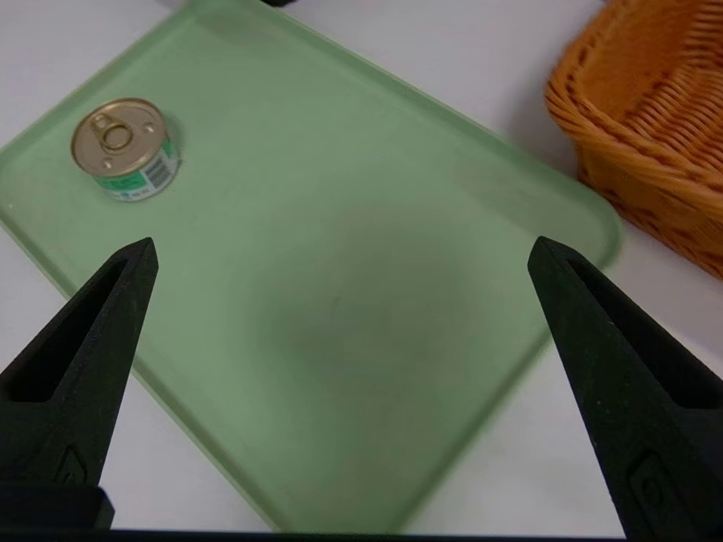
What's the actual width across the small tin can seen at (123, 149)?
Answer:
About 6.1 cm.
